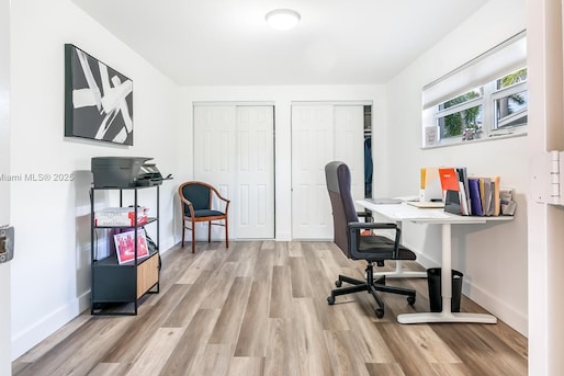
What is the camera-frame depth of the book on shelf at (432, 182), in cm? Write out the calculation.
Edges: (431, 166), (431, 201)
Real size parallel to the image plane ≈ 31.1 cm
Size in the image = 201 − 166 = 35 px
Focal length ≈ 300 px
Distance = focal length × real size ÷ size in the image = 300 × 31.1 ÷ 35 = 266.6 cm
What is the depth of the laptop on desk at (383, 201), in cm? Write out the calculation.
Edges: (367, 201), (402, 201)
Real size parallel to the image plane ≈ 33.8 cm
Size in the image = 402 − 367 = 35 px
Distance = focal length × real size ÷ size in the image = 300 × 33.8 ÷ 35 = 289.7 cm
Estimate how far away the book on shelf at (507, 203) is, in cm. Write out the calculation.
Edges: (507, 188), (508, 216)
Real size parallel to the image plane ≈ 19.4 cm
Size in the image = √((508 − 507)² + (216 − 188)²) = 28 px
Distance = focal length × real size ÷ size in the image = 300 × 19.4 ÷ 28 = 207.9 cm
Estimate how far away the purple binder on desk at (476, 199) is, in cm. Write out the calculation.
Edges: (473, 177), (478, 215)
Real size parallel to the image plane ≈ 27.1 cm
Size in the image = √((478 − 473)² + (215 − 177)²) = 38 px
Distance = focal length × real size ÷ size in the image = 300 × 27.1 ÷ 38 = 213.9 cm
